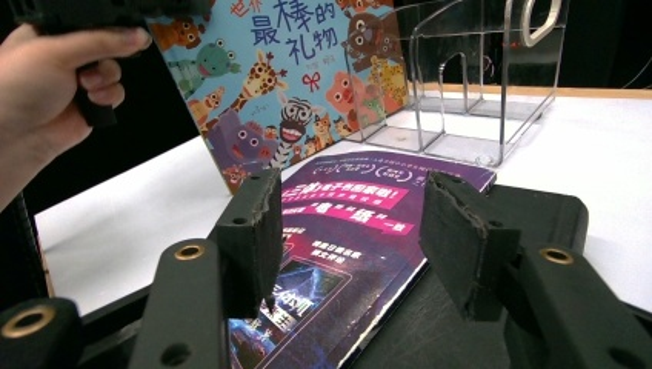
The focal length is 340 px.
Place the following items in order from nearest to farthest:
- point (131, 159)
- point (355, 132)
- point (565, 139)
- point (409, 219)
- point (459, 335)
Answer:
point (459, 335) → point (409, 219) → point (565, 139) → point (355, 132) → point (131, 159)

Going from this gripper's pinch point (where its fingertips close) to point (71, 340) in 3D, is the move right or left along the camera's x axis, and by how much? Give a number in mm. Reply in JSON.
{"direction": "left", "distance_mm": 51}

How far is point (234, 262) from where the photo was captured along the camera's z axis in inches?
2.97

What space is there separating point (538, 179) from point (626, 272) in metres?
0.101

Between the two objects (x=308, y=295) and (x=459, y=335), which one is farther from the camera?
(x=308, y=295)

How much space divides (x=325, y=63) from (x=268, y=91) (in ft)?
0.257

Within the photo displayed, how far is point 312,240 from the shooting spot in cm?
20.8

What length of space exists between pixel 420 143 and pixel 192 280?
312mm

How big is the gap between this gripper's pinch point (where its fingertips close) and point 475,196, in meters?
0.040

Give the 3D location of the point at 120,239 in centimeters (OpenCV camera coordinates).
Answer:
(-21.5, 5.8, 35.0)

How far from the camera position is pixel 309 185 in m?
0.280

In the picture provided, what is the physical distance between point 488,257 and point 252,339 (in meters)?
0.125

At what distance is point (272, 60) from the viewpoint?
35.5 centimetres

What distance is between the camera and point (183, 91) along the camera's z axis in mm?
317

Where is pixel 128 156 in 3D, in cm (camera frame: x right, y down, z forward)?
(-59.0, -8.5, 99.7)

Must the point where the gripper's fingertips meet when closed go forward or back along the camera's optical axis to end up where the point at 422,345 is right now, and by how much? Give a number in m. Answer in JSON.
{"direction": "forward", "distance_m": 0.030}

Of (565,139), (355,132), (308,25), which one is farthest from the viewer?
(355,132)

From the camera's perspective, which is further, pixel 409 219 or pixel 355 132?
pixel 355 132

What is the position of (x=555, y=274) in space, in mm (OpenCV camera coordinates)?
(43, 17, 62)

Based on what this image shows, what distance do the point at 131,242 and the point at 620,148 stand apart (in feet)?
1.509

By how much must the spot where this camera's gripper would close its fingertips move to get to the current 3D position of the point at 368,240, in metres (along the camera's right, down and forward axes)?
(0.016, 0.026, 0.084)

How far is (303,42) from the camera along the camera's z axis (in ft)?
1.208

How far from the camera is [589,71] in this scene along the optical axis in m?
1.398

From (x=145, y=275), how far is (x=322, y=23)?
314mm

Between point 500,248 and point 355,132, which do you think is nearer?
point 500,248

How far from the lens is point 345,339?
0.484 feet

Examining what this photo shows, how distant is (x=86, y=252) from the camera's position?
13.51 inches
